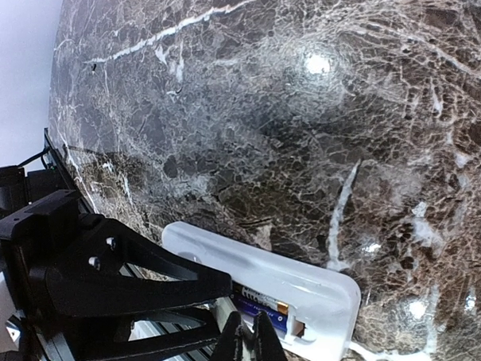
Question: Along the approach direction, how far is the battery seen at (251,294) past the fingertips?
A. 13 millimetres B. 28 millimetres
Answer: B

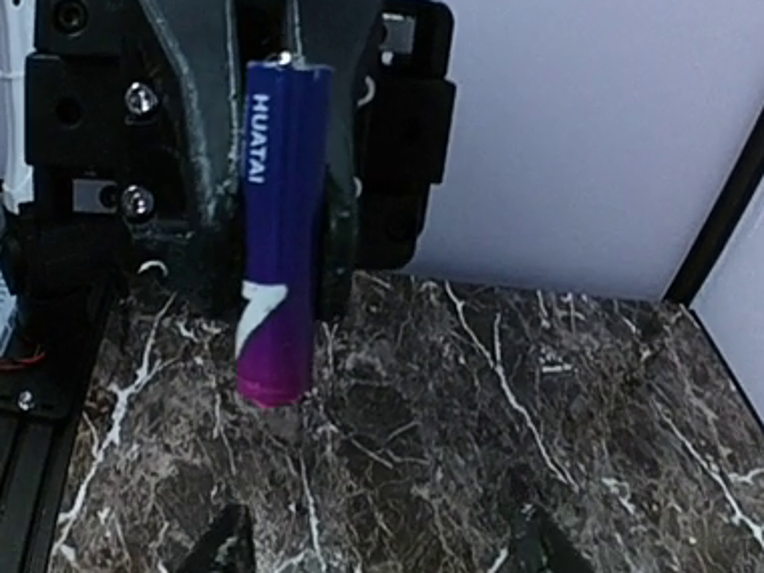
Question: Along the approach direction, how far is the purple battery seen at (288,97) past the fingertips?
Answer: 13 millimetres

